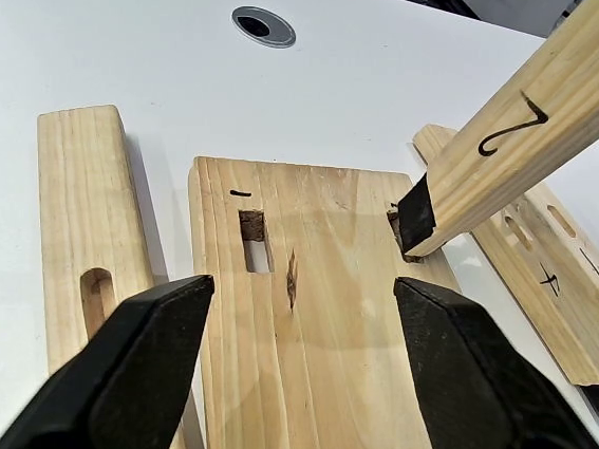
**camera to the slotted leg at 74,214 distance pls
Tell me briefly.**
140 millimeters, roughly.

**Depth of the surface at 1,16 from the viewer? Tell me briefly.**
Roughly 225 millimeters.

**What's the distance between the slotted leg at 74,214 and the surface at 332,416? Tell me briefly.**
Somewhere around 136 millimeters.

**How far back from the lens is the surface at 332,416? Tell me briefly.**
It's roughly 122 millimeters from the lens.

**How far are the surface at 1,16 and the surface at 356,310 from each other? Tell me briefly.**
Roughly 294 millimeters in a straight line.

